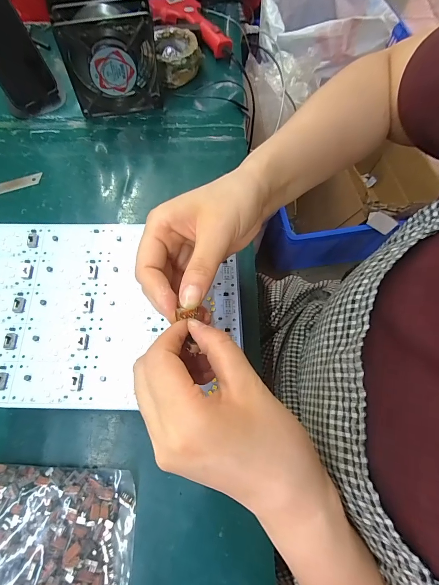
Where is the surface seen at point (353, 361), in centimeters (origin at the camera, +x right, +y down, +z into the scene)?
(7.7, 4.1, 19.1)

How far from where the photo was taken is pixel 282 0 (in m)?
1.02

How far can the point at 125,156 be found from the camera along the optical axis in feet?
1.40

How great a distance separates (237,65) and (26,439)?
1.955ft

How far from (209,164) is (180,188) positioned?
5.5 cm

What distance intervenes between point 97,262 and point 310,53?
0.85 metres

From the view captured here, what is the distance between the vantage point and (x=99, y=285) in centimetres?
26.1

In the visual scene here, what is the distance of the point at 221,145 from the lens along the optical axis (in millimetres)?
442

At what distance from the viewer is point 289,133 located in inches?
10.14

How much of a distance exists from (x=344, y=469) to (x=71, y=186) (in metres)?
0.43

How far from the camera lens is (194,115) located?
18.23 inches

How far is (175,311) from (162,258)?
0.04m

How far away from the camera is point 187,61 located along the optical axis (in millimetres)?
460

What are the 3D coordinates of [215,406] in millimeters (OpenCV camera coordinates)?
(-3, 54, 143)

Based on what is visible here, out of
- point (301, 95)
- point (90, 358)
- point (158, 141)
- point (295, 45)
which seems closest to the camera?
point (90, 358)

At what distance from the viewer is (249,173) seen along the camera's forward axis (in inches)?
8.66

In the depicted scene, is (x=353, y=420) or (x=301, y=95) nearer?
(x=353, y=420)

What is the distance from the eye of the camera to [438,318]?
0.18m

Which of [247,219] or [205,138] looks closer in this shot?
[247,219]

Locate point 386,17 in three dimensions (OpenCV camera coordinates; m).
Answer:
(0.468, -0.790, 0.960)

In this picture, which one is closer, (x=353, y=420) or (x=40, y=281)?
(x=353, y=420)

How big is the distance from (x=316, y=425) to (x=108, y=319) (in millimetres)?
178

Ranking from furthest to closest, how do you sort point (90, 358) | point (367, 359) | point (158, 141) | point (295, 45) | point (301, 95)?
point (295, 45) > point (301, 95) > point (158, 141) > point (90, 358) > point (367, 359)
